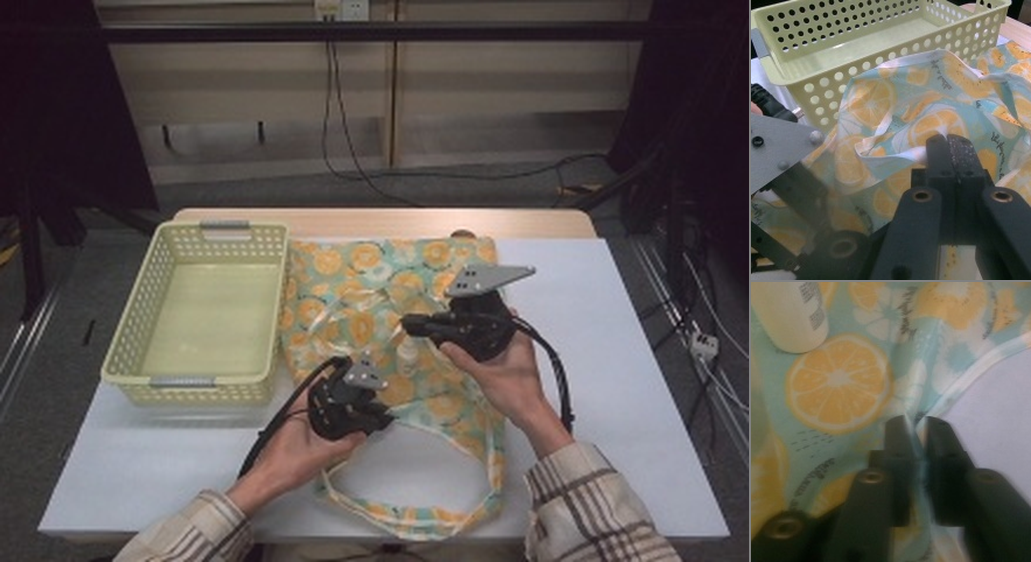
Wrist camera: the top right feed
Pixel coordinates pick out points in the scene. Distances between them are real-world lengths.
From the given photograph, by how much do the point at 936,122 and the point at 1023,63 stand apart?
0.258m

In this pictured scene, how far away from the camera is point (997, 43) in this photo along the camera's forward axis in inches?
14.77

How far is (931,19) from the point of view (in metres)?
0.452

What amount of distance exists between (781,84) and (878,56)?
9.3 centimetres

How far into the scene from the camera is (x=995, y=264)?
6.0cm

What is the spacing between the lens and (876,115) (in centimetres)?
14.1

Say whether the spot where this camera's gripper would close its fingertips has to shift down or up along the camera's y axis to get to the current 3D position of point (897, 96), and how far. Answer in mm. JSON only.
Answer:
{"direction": "up", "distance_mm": 31}

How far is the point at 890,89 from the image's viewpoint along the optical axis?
0.140 metres

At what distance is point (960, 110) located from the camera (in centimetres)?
12.6

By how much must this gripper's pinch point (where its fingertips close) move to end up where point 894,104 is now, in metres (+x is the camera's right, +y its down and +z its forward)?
(-0.021, -0.026, 0.032)

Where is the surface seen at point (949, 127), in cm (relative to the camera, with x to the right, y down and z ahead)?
(2.8, -0.6, 11.9)

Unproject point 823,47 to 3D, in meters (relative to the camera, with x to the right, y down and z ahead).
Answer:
(-0.110, -0.155, 0.439)

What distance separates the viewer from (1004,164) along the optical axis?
12.9cm

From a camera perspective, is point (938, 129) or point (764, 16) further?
point (764, 16)

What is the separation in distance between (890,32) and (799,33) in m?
0.149

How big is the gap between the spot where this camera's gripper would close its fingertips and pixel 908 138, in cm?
1.9

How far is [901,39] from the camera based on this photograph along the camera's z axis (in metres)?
0.434

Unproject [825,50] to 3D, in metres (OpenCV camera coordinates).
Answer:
(-0.108, -0.150, 0.440)

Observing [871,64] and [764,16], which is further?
[764,16]

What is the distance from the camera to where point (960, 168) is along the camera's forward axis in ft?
0.262

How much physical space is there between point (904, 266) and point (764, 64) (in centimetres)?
26.6

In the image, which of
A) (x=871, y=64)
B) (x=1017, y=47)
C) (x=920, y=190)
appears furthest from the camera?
(x=1017, y=47)

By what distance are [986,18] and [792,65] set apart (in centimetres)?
29.9

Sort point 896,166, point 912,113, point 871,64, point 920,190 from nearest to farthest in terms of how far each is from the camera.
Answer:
1. point 920,190
2. point 896,166
3. point 912,113
4. point 871,64

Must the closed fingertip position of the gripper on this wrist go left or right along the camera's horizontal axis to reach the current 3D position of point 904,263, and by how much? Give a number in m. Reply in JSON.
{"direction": "left", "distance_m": 0.021}

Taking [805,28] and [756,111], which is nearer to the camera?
[756,111]

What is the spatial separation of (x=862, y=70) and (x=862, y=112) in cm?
13.4
